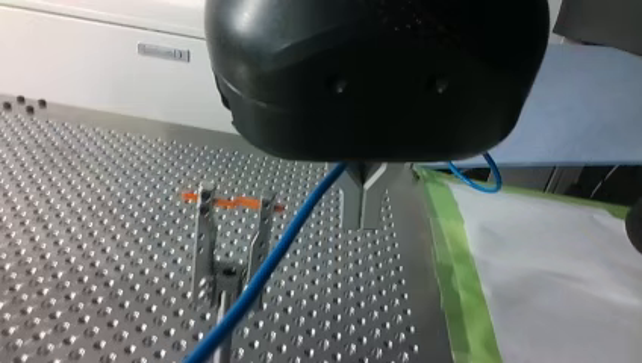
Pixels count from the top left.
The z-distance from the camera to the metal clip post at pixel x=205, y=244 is 0.197 meters.
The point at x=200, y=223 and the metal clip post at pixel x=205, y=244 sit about 0.011 meters from each other.
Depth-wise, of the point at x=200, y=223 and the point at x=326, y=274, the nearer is the point at x=200, y=223.
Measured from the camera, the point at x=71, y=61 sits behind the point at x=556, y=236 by 0.489 meters.
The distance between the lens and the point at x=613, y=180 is 1.035 meters.
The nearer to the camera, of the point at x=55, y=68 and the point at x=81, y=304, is the point at x=81, y=304.
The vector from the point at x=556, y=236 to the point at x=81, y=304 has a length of 0.521 meters.
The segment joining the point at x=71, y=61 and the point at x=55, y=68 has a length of 0.045 meters.
